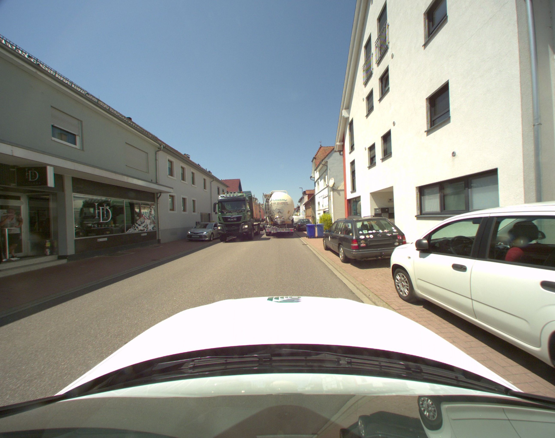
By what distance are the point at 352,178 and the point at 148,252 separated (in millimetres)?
13748

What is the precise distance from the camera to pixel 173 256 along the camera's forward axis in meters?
9.91

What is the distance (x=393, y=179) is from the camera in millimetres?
9320

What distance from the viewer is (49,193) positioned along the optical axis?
8.09 metres

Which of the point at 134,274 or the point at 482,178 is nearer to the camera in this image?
the point at 482,178

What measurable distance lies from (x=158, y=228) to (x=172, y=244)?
1.41m

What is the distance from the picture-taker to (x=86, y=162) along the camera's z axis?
9.02m

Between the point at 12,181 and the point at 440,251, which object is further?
the point at 12,181

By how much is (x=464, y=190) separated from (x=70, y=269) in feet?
42.2

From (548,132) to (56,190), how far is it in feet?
47.3

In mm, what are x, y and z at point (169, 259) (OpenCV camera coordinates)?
(-4815, 1789, 8922)

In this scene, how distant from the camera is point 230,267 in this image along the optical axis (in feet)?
21.7

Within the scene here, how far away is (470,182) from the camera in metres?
5.74

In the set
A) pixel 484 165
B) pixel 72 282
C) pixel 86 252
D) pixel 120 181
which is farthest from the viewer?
pixel 120 181

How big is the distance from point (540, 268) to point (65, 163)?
11.2 metres

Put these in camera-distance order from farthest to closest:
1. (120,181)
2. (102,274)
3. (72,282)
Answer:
(120,181) → (102,274) → (72,282)

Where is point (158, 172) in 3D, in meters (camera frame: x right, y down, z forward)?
(-8.55, -3.14, 14.48)

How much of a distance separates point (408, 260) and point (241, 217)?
13.0 metres

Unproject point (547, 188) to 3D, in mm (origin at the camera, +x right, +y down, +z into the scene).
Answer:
(5531, -602, 4322)

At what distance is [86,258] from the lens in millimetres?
8819

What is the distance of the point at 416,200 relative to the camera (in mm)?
7863

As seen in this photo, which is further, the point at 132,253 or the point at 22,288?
the point at 132,253

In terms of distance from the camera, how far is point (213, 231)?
16713 mm
